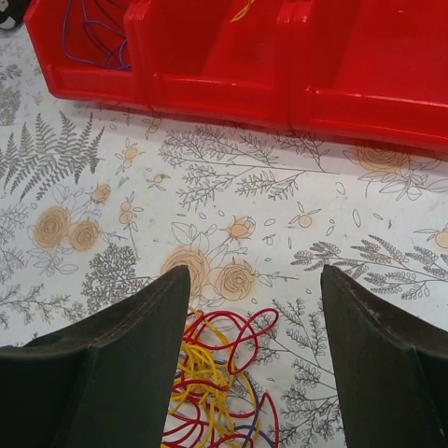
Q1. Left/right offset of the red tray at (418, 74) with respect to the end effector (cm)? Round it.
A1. right by 12 centimeters

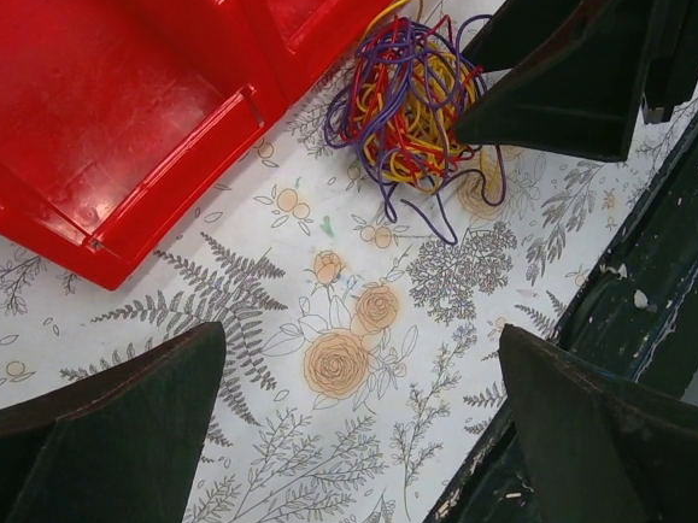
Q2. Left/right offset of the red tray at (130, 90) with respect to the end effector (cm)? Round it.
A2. left by 12 centimeters

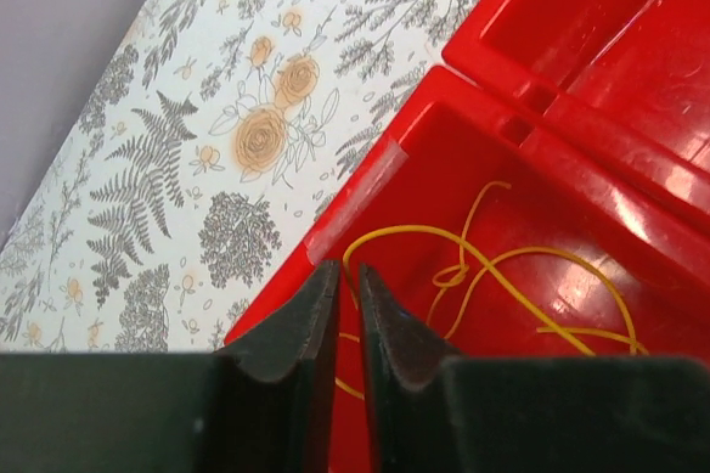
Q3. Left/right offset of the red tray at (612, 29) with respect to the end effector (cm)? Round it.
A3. right by 10 centimeters

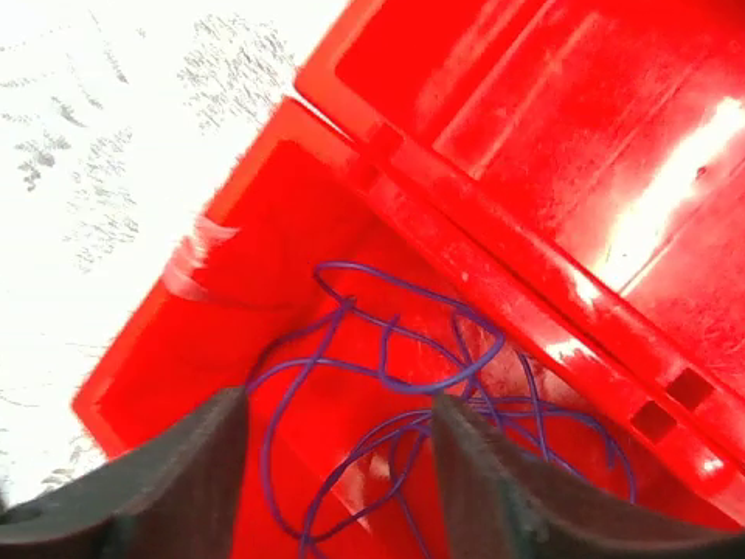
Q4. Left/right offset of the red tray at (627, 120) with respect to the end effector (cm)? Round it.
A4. right by 9 centimeters

